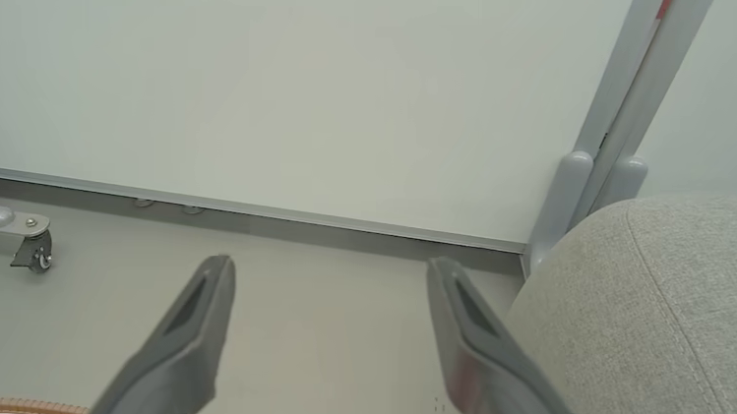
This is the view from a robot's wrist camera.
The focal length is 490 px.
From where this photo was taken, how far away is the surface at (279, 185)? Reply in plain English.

From the lens, the surface at (279, 185) is about 70.8 cm away.

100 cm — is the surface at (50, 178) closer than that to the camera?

yes

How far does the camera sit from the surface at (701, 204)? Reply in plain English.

The surface at (701, 204) sits 37.0 cm from the camera.

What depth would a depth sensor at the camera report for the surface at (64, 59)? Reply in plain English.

Looking through the camera, the surface at (64, 59) is about 61.8 cm away.

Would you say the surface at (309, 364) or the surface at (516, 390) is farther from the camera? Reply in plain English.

Depth comparison of the surface at (309, 364) and the surface at (516, 390): the farther is the surface at (309, 364).

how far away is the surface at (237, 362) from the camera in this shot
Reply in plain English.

The distance from the camera to the surface at (237, 362) comes out to 59.0 cm.

